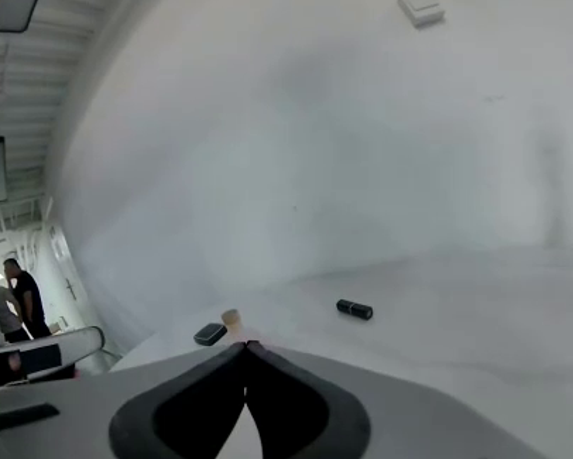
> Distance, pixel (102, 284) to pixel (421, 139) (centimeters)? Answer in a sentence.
I'd say 216 centimetres.
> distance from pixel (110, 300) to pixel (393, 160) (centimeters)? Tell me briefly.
approx 205 centimetres
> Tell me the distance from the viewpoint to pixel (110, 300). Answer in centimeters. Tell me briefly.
Approximately 135 centimetres.
